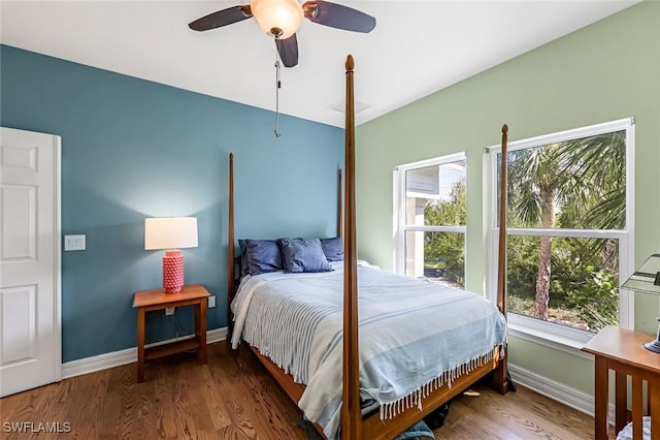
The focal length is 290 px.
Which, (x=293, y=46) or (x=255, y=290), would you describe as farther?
(x=255, y=290)

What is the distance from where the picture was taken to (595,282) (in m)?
1.98

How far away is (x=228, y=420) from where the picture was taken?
179 centimetres

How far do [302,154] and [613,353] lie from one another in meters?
3.17

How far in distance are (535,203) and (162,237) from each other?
3.06 metres

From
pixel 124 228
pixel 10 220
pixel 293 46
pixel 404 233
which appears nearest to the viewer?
pixel 293 46

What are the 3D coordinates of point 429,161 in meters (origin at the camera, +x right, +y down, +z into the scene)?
(1.07, -0.63, 3.07)

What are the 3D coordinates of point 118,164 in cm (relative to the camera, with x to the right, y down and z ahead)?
(-187, -49, 252)

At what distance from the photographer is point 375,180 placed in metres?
3.71

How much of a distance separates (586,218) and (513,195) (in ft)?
1.75

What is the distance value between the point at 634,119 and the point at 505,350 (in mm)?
1685

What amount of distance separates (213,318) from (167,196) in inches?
52.0

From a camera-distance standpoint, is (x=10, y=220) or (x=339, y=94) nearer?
(x=10, y=220)

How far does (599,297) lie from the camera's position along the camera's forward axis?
1967 millimetres

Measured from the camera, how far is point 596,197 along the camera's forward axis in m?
1.97

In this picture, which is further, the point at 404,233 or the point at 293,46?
the point at 404,233

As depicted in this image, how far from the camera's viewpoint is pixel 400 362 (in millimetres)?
1442

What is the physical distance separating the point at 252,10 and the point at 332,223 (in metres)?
2.73

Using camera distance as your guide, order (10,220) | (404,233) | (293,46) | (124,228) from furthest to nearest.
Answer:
1. (404,233)
2. (124,228)
3. (10,220)
4. (293,46)

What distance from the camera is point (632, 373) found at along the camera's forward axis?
134 cm

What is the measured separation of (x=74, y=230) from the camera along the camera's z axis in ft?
7.70

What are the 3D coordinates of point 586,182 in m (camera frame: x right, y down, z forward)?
(1.83, -0.27, 2.04)

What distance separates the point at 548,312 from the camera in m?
2.23
